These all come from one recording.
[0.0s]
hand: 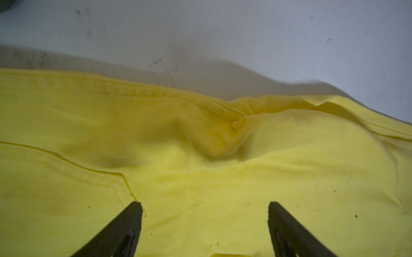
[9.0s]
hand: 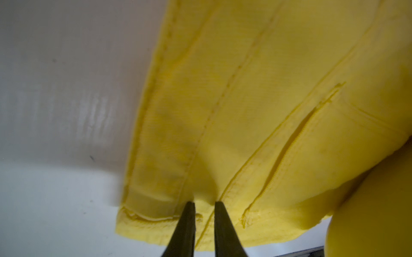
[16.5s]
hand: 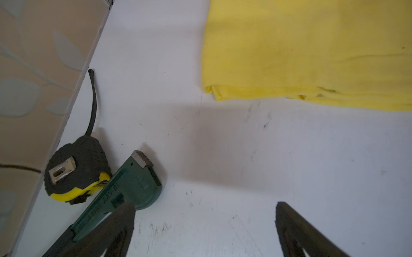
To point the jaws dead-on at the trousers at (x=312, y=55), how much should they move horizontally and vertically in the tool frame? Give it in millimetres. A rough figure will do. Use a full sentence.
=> Depth aside, aligning with the trousers at (x=312, y=55) needs a move of 129 millimetres right and 83 millimetres up.
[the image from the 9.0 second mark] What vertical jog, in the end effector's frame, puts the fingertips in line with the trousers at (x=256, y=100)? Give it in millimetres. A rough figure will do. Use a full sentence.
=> According to the wrist camera, the trousers at (x=256, y=100) sit relative to the claw's center line at 64 millimetres up.
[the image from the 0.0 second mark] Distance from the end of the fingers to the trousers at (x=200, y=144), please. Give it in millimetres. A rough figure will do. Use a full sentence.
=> The separation between the fingertips and the trousers at (x=200, y=144) measures 41 millimetres.
